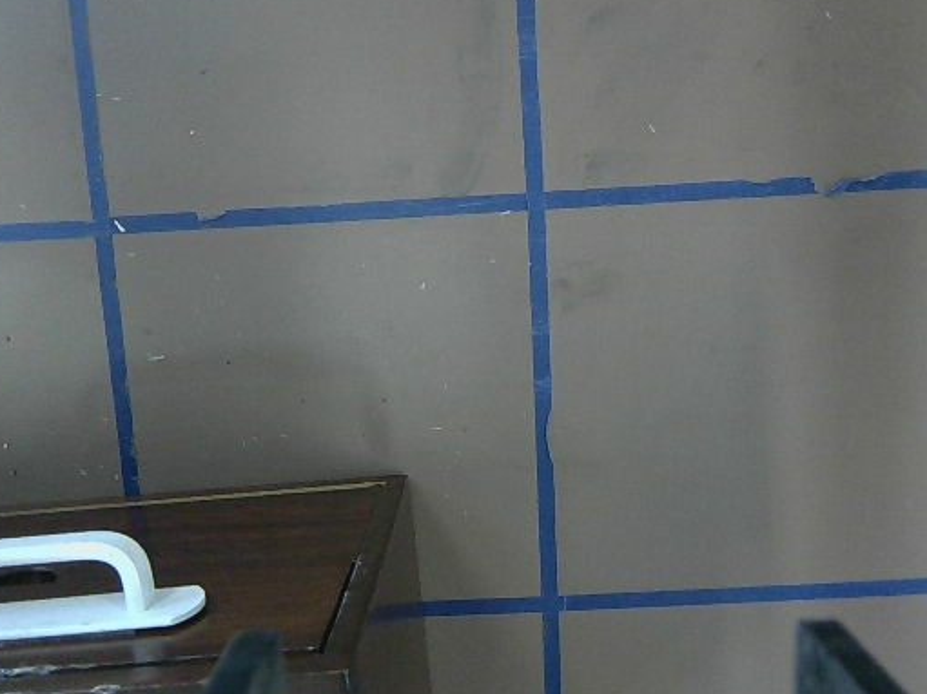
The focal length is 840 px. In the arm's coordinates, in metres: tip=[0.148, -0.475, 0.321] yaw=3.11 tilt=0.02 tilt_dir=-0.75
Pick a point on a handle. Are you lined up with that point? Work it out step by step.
Handle: pixel (146, 606)
Going straight down, the gripper lands at: (503, 385)
Offset right in the picture ≈ -0.145 m
Offset up in the picture ≈ -0.062 m
Picture right, in the arm's axes = (cos(yaw), sin(yaw)) = (cos(3.11), sin(3.11)) = (-1.000, 0.032)
Picture up, in the arm's axes = (-sin(yaw), cos(yaw)) = (-0.032, -1.000)
Move = offset right × picture right + offset up × picture up = -0.145 × (-1.000, 0.032) + (-0.062) × (-0.032, -1.000) = (0.147, 0.057) m
Goal = tip + move = (0.148, -0.475) + (0.147, 0.057) = (0.295, -0.418) m
Length of the move = √(0.147² + 0.057²) = 0.158 m
Lined up (within 0.02 m)? 0.158 ≥ 0.02, so no
